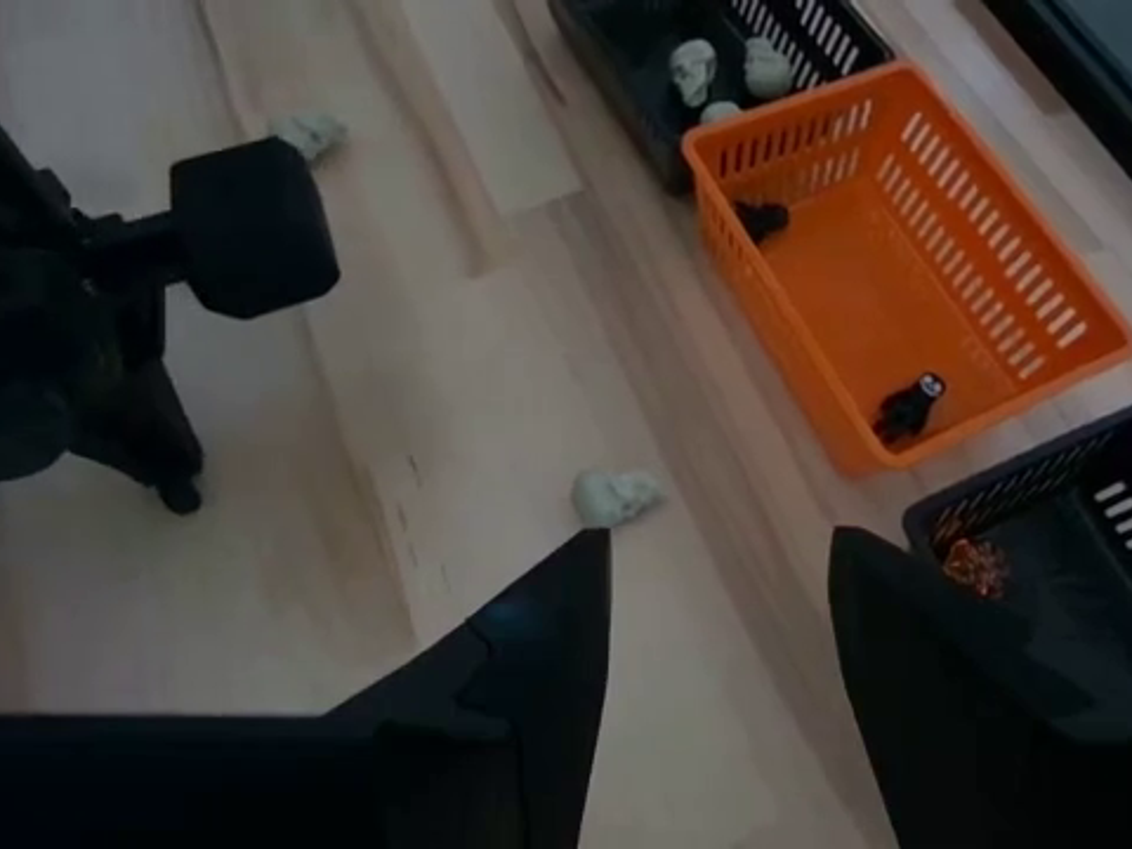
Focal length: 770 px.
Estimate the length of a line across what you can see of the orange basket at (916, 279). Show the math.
Physical size ≈ 11.6 cm
Edge pixels: (760, 334), (1013, 183)
Size in pixels = √((1013 - 760)² + (334 - 183)²) = 295 px
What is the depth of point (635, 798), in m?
0.26
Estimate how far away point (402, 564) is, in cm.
28.6
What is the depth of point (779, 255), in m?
0.35
